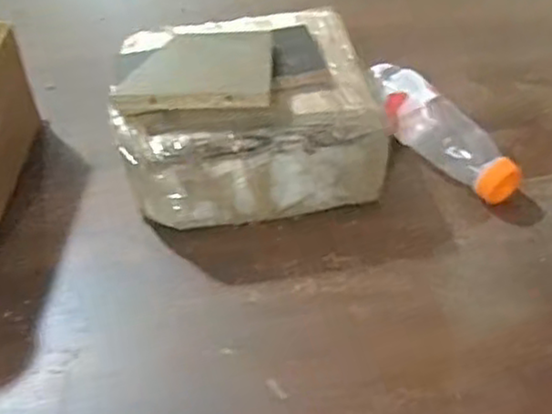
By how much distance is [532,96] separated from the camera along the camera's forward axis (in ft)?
2.447

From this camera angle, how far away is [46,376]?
0.544m

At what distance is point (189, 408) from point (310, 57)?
1.061ft

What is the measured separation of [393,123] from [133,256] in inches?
10.89

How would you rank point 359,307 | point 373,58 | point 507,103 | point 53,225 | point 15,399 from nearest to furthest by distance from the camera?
point 15,399
point 359,307
point 53,225
point 507,103
point 373,58

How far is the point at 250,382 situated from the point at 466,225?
0.242 meters

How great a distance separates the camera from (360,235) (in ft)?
2.078

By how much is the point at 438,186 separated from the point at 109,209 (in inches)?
12.03

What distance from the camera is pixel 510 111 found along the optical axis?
2.446ft

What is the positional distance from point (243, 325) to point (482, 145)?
27.4cm

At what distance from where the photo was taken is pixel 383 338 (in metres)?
0.563

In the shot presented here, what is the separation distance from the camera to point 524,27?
0.938 meters

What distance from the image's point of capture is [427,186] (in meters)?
0.668

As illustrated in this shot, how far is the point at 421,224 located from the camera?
64.1cm

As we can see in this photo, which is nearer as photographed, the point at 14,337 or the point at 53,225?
the point at 14,337

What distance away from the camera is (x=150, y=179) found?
1.948 feet

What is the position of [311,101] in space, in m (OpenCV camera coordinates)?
(0.030, -0.089, 0.603)

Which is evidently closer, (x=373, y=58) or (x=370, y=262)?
(x=370, y=262)

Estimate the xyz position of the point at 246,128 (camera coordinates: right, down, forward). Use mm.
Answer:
(-24, -64, 580)

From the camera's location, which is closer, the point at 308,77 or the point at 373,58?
the point at 308,77

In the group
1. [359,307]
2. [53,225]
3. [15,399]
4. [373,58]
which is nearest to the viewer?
[15,399]

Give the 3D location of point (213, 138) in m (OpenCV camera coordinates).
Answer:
(-0.051, -0.056, 0.575)

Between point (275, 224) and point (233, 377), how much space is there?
157 mm
